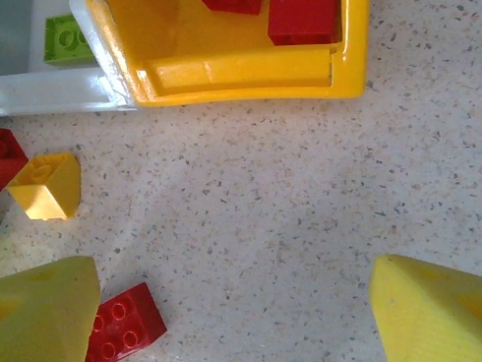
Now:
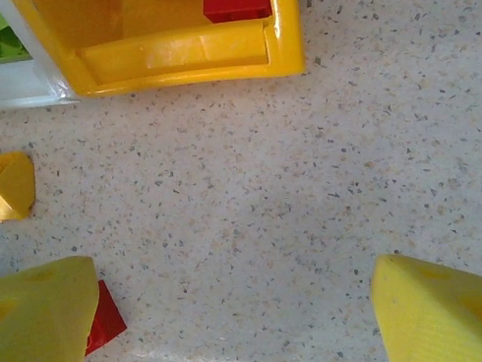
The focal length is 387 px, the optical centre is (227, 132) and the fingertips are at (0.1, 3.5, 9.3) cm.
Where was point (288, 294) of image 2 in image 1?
[331, 306]
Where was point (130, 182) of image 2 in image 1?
[177, 189]
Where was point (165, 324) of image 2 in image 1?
[205, 329]
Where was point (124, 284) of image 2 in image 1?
[166, 288]
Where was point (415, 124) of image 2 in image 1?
[463, 151]
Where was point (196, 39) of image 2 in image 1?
[261, 59]
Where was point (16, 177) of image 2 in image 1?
[64, 178]
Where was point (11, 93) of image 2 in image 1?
[68, 98]
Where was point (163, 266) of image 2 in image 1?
[207, 272]
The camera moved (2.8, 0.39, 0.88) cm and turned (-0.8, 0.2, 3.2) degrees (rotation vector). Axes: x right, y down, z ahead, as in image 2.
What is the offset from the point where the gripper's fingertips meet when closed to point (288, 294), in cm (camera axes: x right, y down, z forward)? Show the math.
Match in image 1: (331, 306)
Lens distortion: small
With the camera's turn undone = (331, 306) rotated by (0.8, -0.2, -3.2) degrees = (338, 293)
Disparity in x = 338 - 288 = 50 px
Pixels from centre = 338 - 227 = 111 px
Depth = (focal length * move right - pixels from centre * move ahead) / disparity = (387 * 2.8 - 111 * 0.88) / 50 = (1083.6 - 97.68) / 50 = 985.92 / 50 = 19.7 cm
Right of the camera = (x - centre x) * depth / focal length = (288 - 227) * 19.7 / 387 = 3.1 cm
Down from the camera = (y - centre y) * depth / focal length = (294 - 132) * 19.7 / 387 = 8.2 cm
From the fingertips = (right, down, depth) - fingertips = (3.1, 8.2, 19.7) - (0.1, 3.5, 9.3) = (3.0, 4.7, 10.4) cm
If I closed now, would that point be between the fingertips? no
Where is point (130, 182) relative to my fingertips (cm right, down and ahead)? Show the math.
Match in image 1: (177, 189)
Lens distortion: small
With the camera's turn undone = (177, 189) rotated by (0.8, -0.2, -3.2) degrees = (179, 186)
Disparity in x = 179 - 130 = 49 px
Pixels from centre = 179 - 227 = -48 px
Depth = (focal length * move right - pixels from centre * move ahead) / disparity = (387 * 2.8 - (-48) * 0.88) / 49 = (1083.6 - (-42.24)) / 49 = 1125.84 / 49 = 23.0 cm
Right of the camera = (x - centre x) * depth / focal length = (130 - 227) * 23.0 / 387 = -5.8 cm
Down from the camera = (y - centre y) * depth / focal length = (182 - 132) * 23.0 / 387 = 3.0 cm
From the fingertips = (right, down, depth) - fingertips = (-5.8, 3.0, 23.0) - (0.1, 3.5, 9.3) = (-5.9, -0.5, 13.7) cm
If I closed now, would that point be between the fingertips? no
